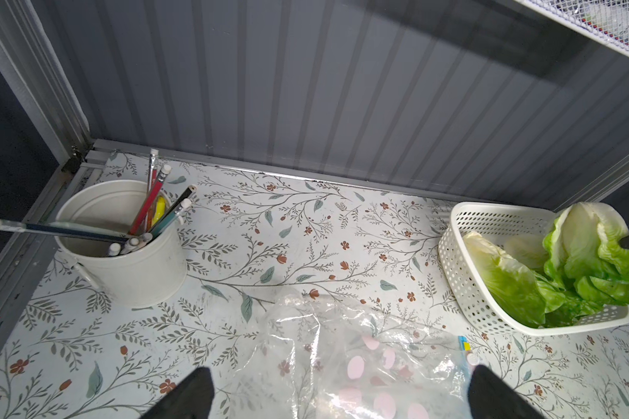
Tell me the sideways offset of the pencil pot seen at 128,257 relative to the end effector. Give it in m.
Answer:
Looks like 0.198 meters left.
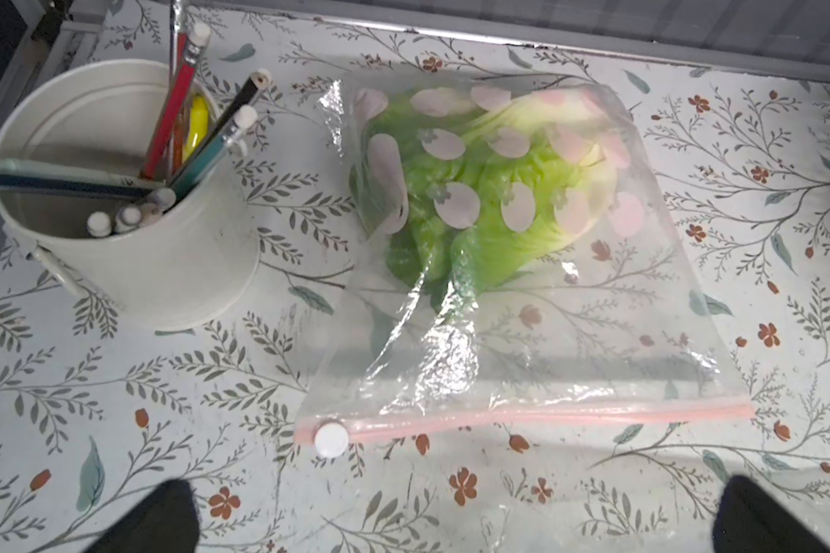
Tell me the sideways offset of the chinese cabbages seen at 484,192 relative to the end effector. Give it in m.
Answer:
Looks like 0.017 meters right.
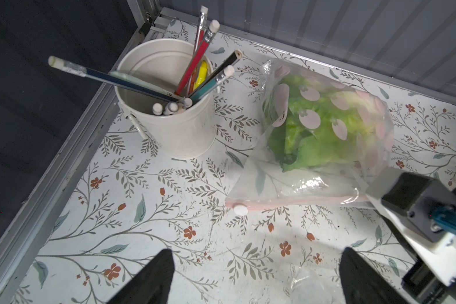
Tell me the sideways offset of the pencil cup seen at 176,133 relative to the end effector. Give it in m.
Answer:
Looks like 0.088 meters left.
